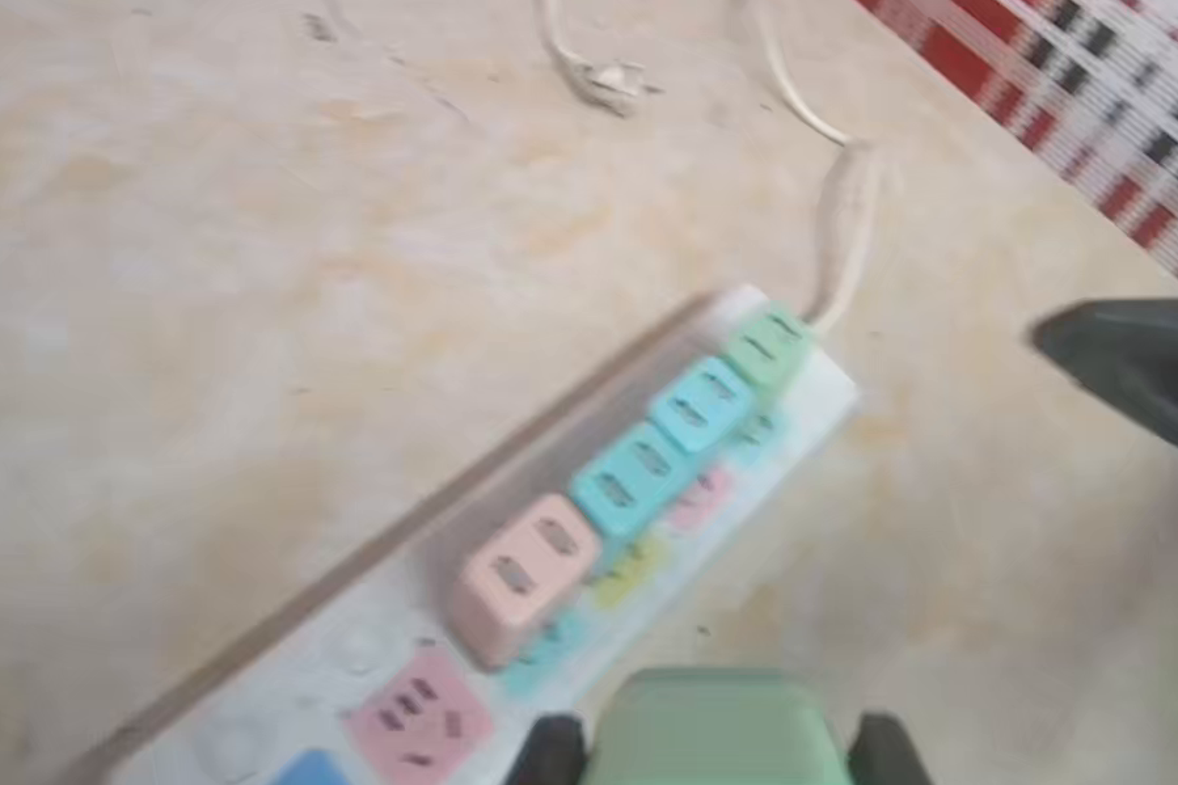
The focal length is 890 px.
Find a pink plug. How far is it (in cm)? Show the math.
Location: (527, 570)
Edge pixels: (485, 544), (555, 614)
Span in pixels = sqrt((555 - 485)^2 + (614 - 544)^2) = 99 px
Physical span ≈ 3.0 cm
Distance from the camera = focal length * physical span / span in pixels = 890 * 3.0 / 99 = 27.0 cm
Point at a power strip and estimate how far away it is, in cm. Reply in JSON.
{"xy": [308, 784], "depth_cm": 26.2}
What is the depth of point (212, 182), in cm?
41.2
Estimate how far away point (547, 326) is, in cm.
42.1
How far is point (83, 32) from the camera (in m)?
0.44
